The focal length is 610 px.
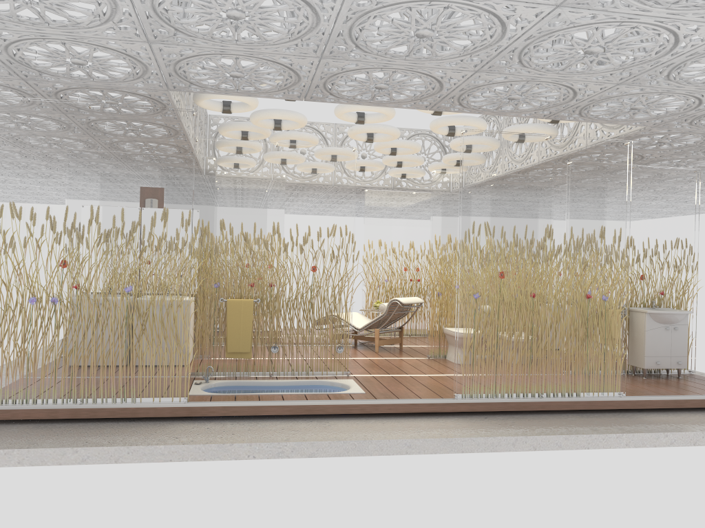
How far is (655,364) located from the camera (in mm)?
7290

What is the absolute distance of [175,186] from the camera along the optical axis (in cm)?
538

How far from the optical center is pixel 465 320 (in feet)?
19.3

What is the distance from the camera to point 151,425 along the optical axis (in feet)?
17.3

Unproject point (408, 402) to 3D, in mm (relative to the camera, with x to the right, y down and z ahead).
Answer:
(532, 1316, 5790)

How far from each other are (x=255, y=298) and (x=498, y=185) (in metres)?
2.86

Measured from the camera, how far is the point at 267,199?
6.76 metres

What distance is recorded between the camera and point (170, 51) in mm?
4445

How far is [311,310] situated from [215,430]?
2.03 metres

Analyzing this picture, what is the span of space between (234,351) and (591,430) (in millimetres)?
3652

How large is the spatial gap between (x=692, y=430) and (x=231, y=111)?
5.78 m

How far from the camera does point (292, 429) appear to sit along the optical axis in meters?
5.27

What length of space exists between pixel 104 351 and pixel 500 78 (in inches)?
159

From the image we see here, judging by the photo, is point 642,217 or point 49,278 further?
point 642,217

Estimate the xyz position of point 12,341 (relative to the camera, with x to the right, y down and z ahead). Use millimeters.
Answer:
(-2869, 653, 5144)

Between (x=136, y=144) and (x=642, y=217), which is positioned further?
(x=642, y=217)

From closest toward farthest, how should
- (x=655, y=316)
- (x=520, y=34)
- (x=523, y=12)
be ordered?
(x=523, y=12), (x=520, y=34), (x=655, y=316)

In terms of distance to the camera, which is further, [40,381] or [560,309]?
[560,309]

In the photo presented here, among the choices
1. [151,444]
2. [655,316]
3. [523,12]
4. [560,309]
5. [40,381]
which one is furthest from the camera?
[655,316]

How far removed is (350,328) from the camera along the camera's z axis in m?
6.94

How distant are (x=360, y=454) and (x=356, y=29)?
10.7 feet

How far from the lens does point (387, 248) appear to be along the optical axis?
10.9m

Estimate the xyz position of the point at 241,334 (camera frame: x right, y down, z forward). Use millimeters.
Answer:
(-1208, 767, 6632)
